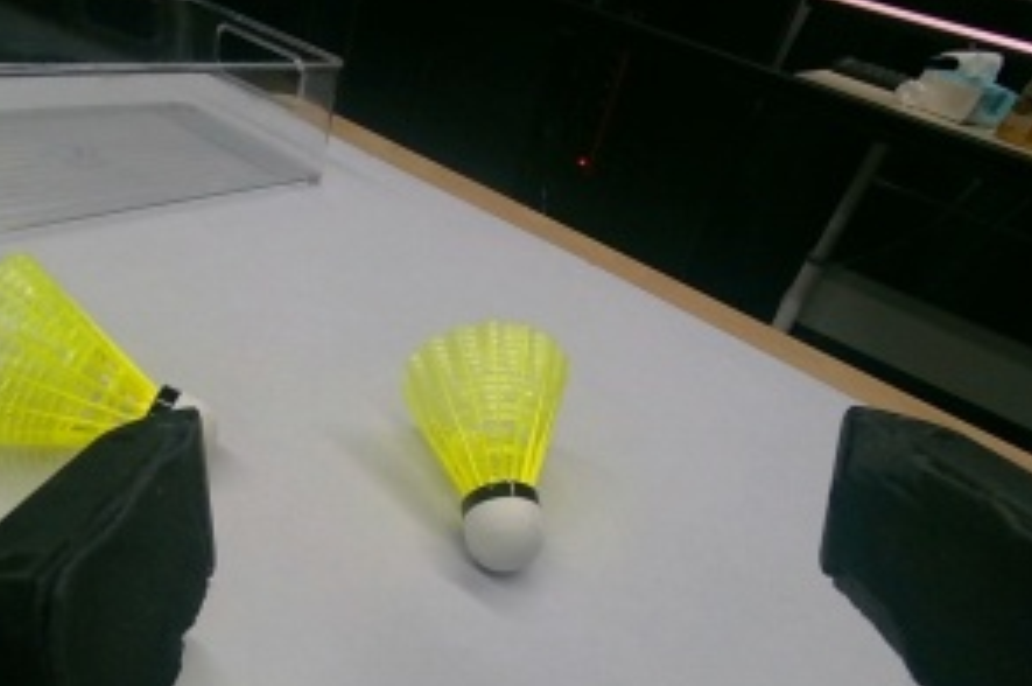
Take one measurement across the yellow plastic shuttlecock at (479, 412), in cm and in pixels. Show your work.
True size ≈ 7.6 cm
Edge pixels: (461, 534), (493, 320)
Size in pixels = √((493 − 461)² + (534 − 320)²) = 216 px
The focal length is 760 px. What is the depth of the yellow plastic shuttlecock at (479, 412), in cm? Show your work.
Depth = focal length × true size / size in pixels = 760 × 7.6 / 216 = 26.7 cm
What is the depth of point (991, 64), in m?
1.116
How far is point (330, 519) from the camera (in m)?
0.255
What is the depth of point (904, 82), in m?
1.203
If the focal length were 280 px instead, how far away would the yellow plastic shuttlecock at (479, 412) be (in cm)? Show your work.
Depth = focal length × true size / size in pixels = 280 × 7.6 / 216 = 9.9 cm
